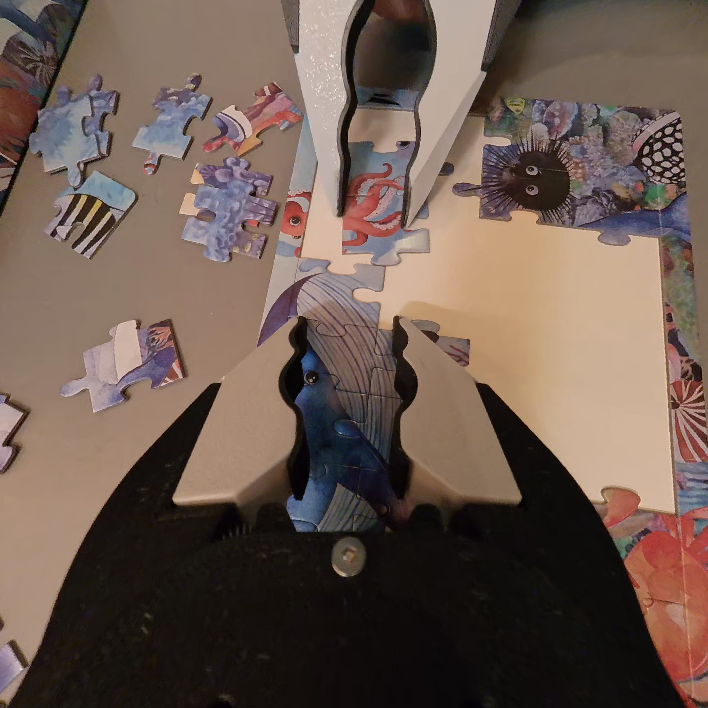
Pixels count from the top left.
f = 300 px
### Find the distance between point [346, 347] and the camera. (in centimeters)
That's 15.2 centimeters.

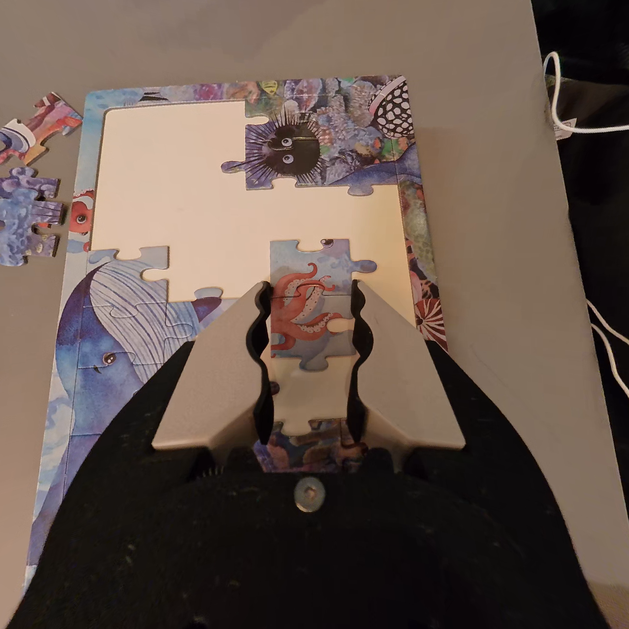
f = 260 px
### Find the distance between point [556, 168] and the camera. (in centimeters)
That's 16.8 centimeters.

